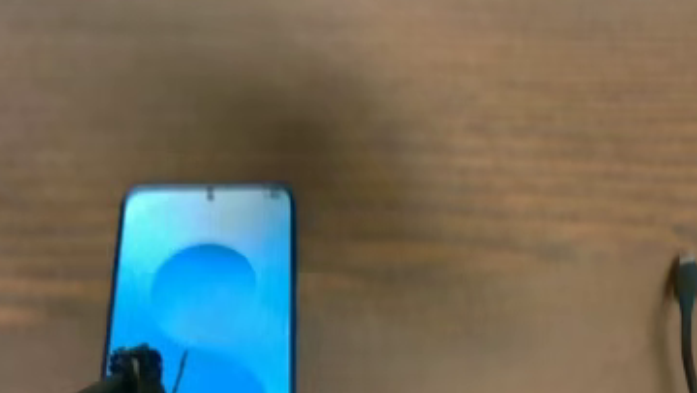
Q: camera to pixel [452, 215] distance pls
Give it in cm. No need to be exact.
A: 31 centimetres.
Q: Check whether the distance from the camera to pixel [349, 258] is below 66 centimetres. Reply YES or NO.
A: YES.
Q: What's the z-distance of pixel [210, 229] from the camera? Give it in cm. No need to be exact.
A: 29 centimetres.
